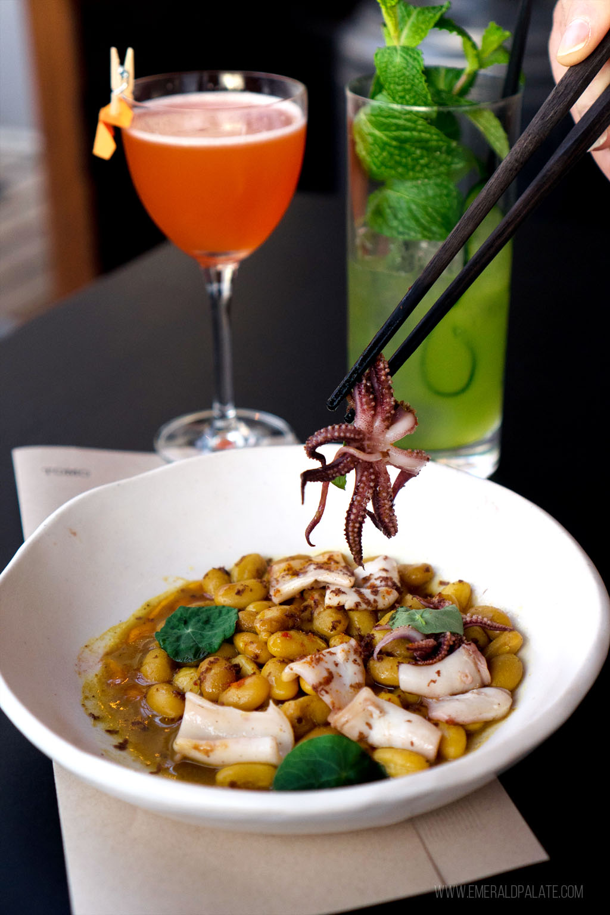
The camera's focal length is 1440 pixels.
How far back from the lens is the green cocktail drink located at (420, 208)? 57.8 centimeters.
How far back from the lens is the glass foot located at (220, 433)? 66.7 centimeters.
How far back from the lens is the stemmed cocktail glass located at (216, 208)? 62.9 centimeters.
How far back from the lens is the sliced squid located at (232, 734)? 47.0 centimeters.
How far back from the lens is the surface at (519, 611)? 50.6 centimeters.
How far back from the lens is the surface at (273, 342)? 75.3 centimeters.
